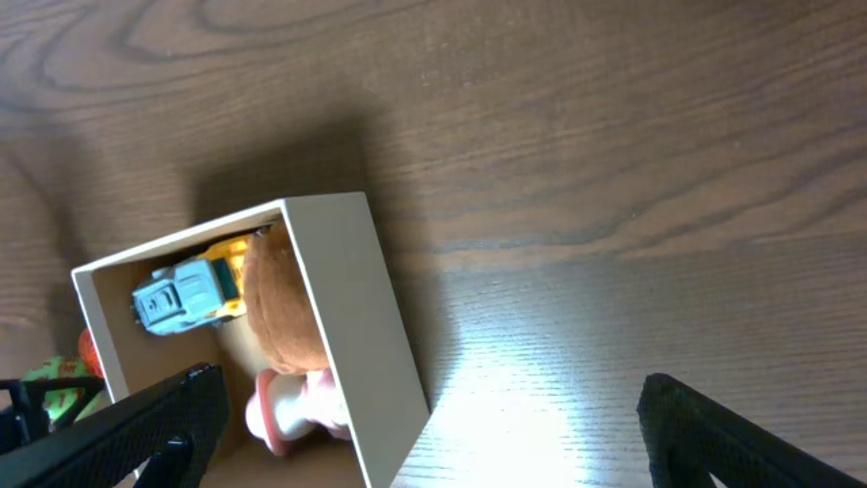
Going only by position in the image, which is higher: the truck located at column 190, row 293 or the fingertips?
The truck located at column 190, row 293.
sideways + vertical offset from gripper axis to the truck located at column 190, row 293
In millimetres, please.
Left by 173mm, then down by 93mm.
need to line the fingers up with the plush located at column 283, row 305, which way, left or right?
Left.
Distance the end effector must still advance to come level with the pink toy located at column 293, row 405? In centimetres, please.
17.6cm.
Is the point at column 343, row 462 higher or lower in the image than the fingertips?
Lower.
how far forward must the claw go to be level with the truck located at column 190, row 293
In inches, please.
7.8in.
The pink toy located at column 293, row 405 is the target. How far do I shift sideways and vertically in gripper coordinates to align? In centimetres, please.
Left by 10.3cm, then down by 17.7cm.
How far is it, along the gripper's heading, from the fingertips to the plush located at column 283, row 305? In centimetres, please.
16.1cm.
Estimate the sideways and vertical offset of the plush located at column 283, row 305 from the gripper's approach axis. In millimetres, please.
Left by 92mm, then down by 79mm.
